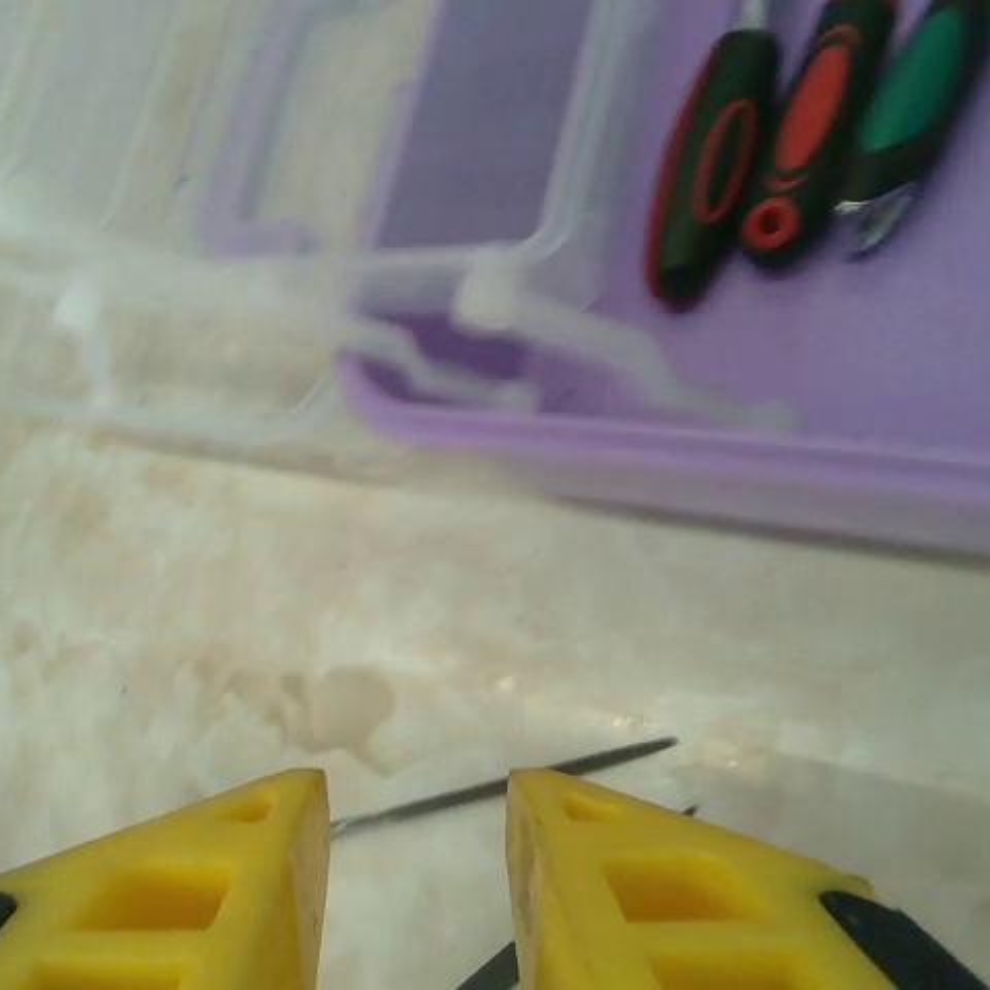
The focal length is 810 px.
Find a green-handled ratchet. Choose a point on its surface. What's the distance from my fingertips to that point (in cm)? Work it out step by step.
Where the fingertips would meet: at (418, 810), depth ≈ 9.3 cm
Green-handled ratchet: at (922, 93), depth ≈ 16.8 cm
Forward = object depth - fingertip depth = 16.8 - 9.3 = 7.5 cm
Right of the fingertips ≈ 10.6 cm
Down from the fingertips ≈ -12.1 cm
Distance = √(forward² + right² + down²) = √(7.5² + 10.6² + (-12.1)²) = 17.7 cm
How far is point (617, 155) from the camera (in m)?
0.226
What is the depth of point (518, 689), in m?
0.202
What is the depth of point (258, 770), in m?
0.234
